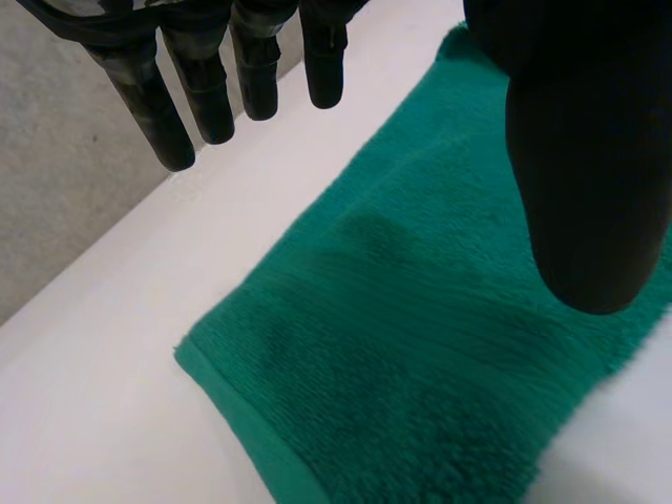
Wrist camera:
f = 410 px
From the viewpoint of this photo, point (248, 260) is 12.0in away.
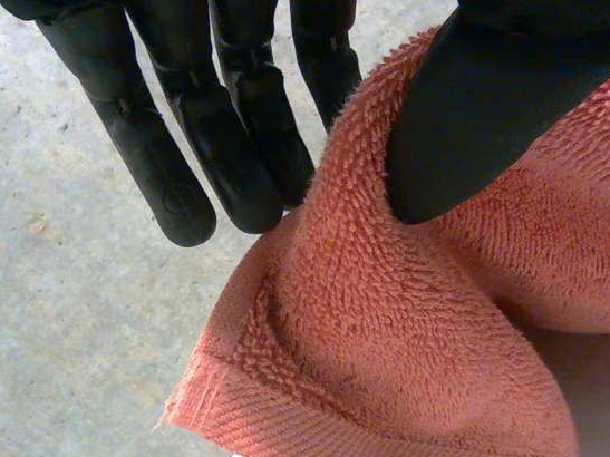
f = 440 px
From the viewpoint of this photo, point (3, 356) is 21.6in away.
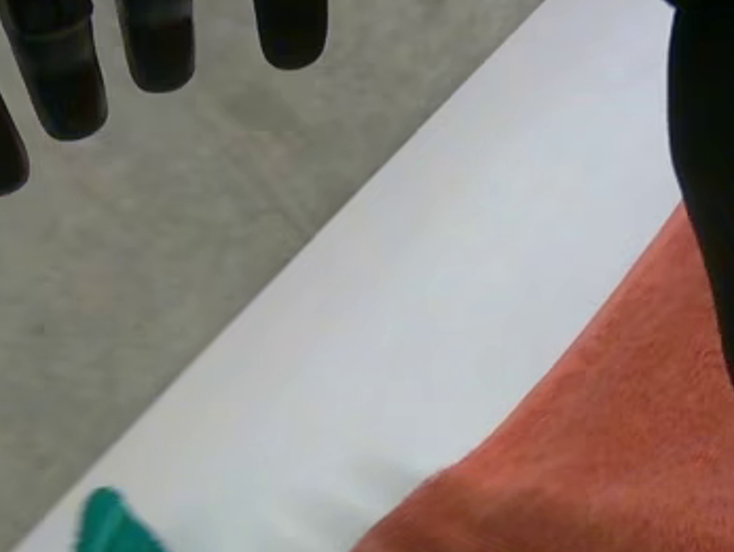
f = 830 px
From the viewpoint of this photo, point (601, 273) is 14.0in away.
